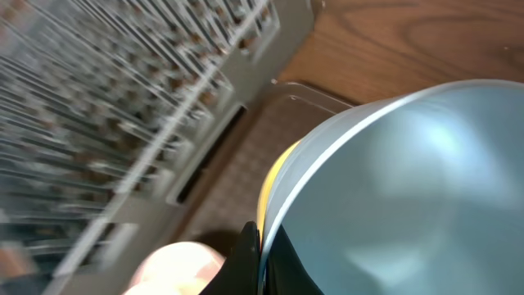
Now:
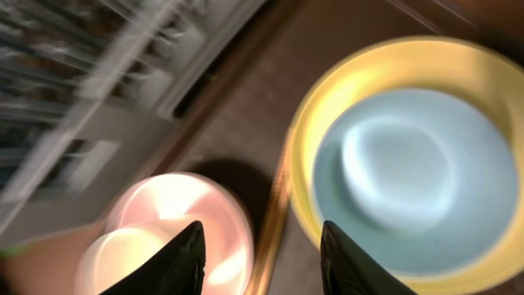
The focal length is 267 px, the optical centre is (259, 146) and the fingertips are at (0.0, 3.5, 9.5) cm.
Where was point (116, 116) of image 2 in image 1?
[138, 204]
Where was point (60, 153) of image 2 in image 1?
[98, 235]
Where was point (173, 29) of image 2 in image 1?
[176, 141]
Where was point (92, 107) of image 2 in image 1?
[123, 199]
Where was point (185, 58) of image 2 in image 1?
[183, 159]
